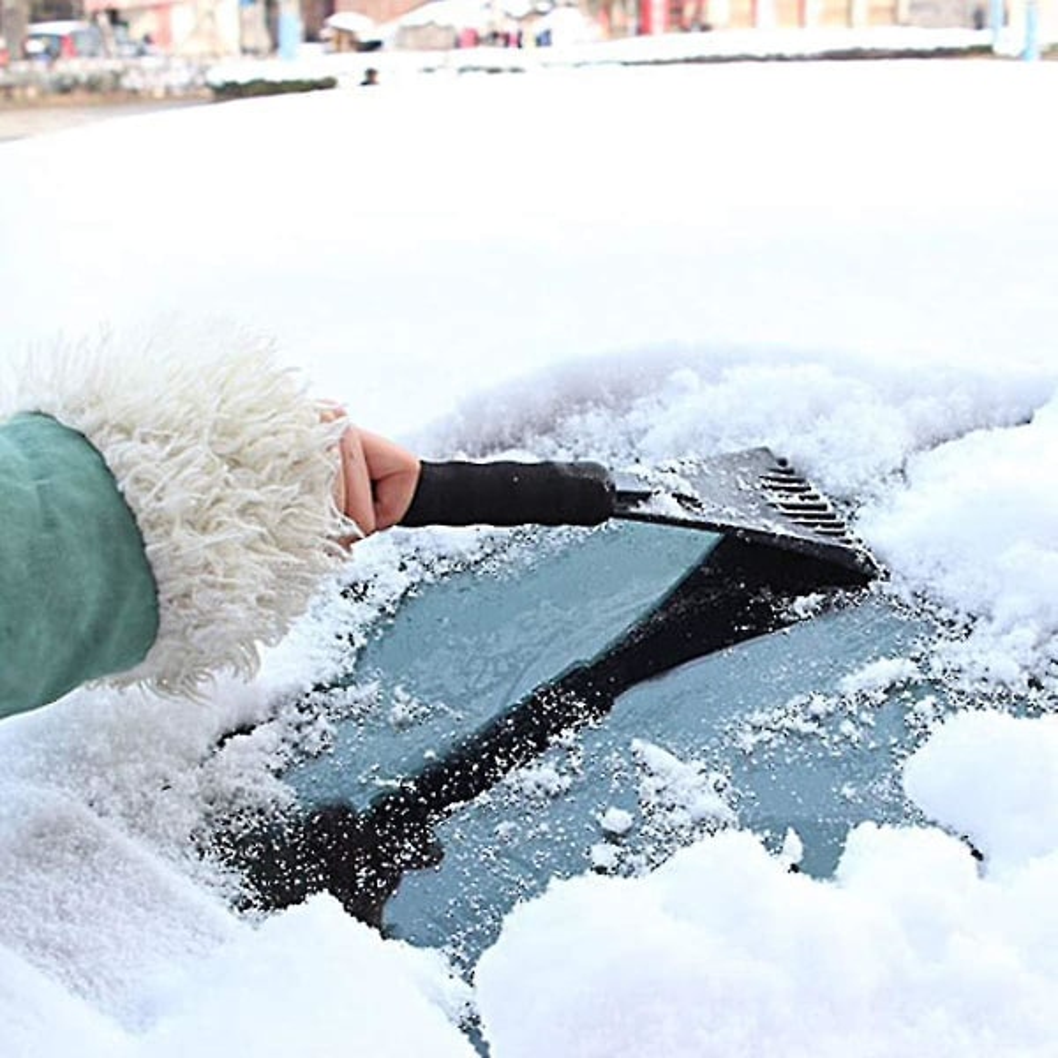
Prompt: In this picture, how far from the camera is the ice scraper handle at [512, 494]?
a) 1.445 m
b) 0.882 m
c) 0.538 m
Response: a)

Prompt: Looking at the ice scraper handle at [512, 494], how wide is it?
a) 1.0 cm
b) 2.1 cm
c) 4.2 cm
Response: c)

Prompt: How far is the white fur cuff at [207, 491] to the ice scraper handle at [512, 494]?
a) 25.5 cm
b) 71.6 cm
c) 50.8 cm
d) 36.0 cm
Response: a)

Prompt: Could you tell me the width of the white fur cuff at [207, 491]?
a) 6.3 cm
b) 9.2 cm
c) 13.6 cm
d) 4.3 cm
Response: c)

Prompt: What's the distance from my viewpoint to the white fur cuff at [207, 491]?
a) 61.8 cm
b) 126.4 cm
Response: b)

